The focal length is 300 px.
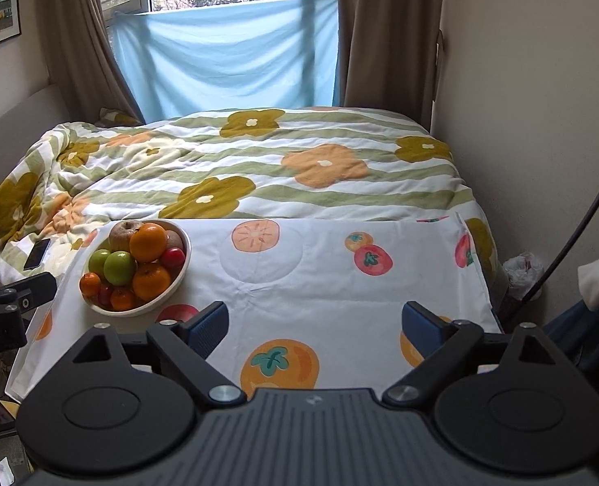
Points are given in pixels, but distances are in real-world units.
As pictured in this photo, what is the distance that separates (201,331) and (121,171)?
1.20 m

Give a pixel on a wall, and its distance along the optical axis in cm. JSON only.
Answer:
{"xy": [533, 106], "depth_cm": 65.8}

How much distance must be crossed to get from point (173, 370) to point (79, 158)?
1.44m

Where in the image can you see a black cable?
(574, 236)

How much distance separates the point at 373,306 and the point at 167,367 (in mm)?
359

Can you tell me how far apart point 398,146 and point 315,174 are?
1.283 feet

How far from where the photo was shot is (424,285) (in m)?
0.42

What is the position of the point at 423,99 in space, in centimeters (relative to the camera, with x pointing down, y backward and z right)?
(-74.7, -136.4, 64.2)

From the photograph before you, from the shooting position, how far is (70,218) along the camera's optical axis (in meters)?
0.87

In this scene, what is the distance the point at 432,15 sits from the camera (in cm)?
105.0

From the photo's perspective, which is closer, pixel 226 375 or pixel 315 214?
pixel 226 375

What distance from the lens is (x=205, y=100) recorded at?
5.141 feet

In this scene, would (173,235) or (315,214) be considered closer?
(173,235)

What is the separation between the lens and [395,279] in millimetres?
431

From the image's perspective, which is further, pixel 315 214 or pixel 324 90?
pixel 324 90

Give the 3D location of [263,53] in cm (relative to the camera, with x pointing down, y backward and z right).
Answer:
(-102.0, -141.0, -20.3)

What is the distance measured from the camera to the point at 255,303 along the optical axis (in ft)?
1.34

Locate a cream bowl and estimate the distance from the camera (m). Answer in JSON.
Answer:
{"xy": [179, 281], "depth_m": 0.398}

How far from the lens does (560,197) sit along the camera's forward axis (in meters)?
0.61

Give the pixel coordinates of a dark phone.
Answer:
(37,254)

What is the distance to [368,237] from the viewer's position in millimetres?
494
